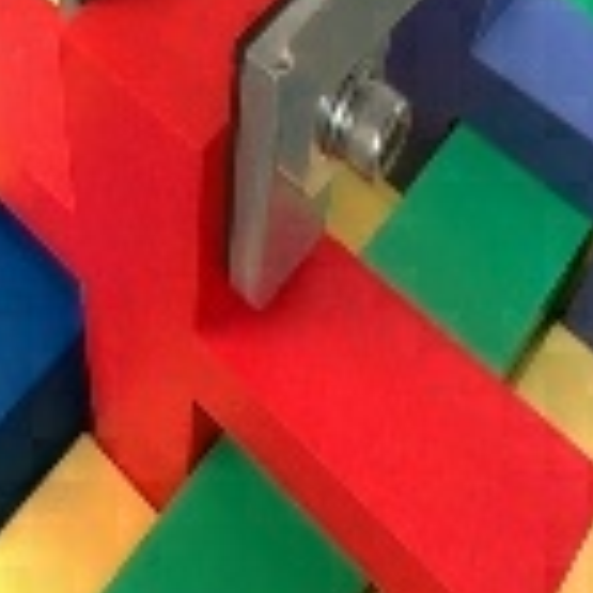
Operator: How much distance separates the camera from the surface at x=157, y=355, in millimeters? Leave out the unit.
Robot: 155
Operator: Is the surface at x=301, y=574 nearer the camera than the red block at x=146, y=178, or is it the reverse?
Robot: red block at x=146, y=178
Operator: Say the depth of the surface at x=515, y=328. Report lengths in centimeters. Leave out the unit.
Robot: 19.7
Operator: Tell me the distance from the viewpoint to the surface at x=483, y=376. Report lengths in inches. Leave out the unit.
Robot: 5.6
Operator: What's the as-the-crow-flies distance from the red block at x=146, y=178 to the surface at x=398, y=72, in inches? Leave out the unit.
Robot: 4.7
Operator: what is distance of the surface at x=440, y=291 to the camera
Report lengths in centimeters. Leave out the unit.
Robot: 19.9
